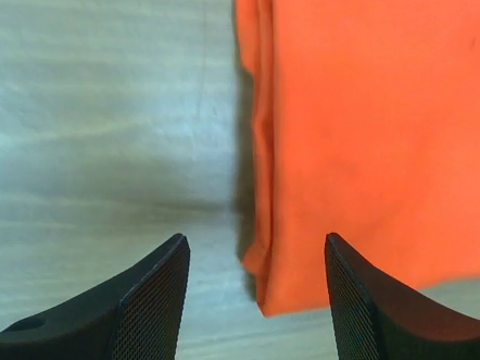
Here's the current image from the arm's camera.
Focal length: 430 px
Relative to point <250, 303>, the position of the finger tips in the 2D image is higher.
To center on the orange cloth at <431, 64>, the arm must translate right.
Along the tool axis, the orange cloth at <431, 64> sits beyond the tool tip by 10.1 centimeters.
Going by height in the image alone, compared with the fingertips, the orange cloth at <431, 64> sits higher.
